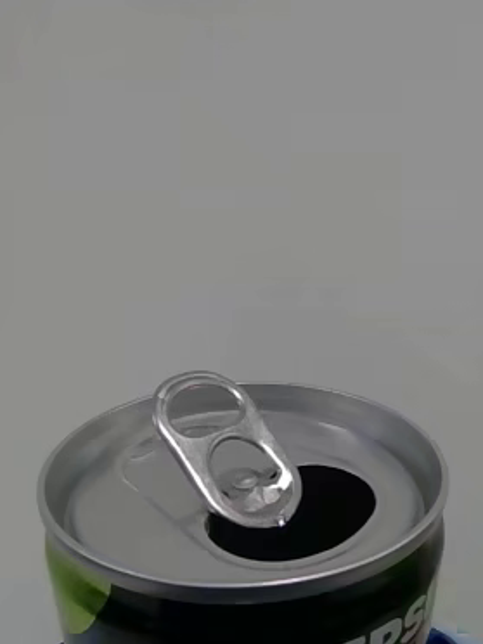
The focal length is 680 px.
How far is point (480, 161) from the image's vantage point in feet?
1.225

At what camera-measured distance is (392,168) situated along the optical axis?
36.9 cm

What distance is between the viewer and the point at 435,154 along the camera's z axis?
371 mm

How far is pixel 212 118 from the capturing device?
358mm

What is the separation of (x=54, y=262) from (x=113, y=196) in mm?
45

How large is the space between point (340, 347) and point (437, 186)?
0.326ft

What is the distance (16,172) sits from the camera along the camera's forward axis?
0.351 metres

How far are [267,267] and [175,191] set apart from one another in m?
0.061

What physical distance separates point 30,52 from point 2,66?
15mm

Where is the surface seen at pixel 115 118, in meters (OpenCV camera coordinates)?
(-0.062, -0.099, 0.354)

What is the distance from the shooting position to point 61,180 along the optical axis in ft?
1.161

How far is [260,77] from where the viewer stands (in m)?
0.358

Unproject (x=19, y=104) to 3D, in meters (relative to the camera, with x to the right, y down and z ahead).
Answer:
(-0.107, -0.104, 0.348)

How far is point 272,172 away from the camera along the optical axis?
36.4 centimetres

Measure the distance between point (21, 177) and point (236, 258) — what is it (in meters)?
0.114

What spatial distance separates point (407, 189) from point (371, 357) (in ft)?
0.300

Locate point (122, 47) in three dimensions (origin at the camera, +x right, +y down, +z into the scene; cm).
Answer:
(-5.7, -13.1, 34.9)

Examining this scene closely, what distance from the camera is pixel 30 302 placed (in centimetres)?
35.9
